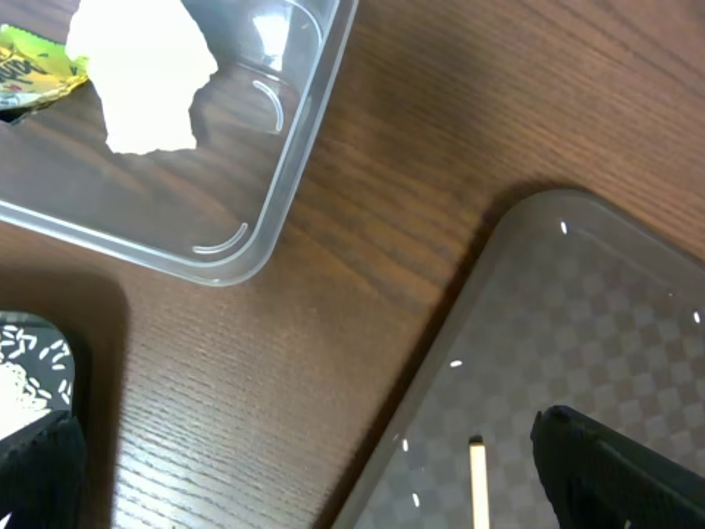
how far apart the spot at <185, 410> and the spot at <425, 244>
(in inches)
6.2 in.
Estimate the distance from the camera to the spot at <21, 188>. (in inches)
9.2 in.
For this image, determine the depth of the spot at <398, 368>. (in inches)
10.3 in.
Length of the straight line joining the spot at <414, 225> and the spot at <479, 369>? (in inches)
3.4 in.
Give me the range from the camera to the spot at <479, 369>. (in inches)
10.5 in.
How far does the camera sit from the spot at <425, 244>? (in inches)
10.7 in.
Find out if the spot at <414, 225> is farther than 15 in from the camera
Nope.
